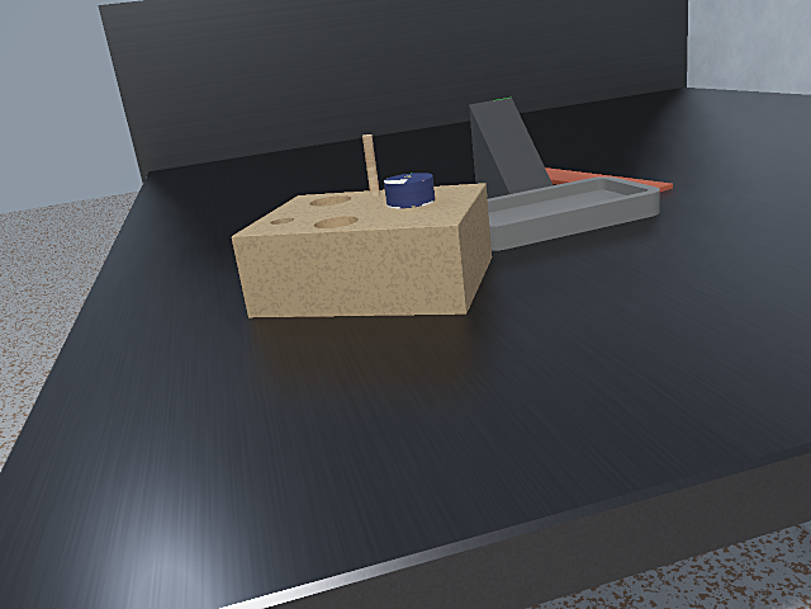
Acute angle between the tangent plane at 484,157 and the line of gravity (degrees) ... 1°
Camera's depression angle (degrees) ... 21°
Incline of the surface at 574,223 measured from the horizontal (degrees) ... 90°
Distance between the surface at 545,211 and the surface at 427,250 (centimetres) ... 17.1 cm
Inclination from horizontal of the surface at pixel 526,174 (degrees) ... 53°
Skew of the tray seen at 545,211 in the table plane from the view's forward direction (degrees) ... 73°
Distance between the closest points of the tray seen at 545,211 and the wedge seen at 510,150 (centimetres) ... 2.9 cm
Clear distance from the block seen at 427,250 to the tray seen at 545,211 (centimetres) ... 1.3 cm
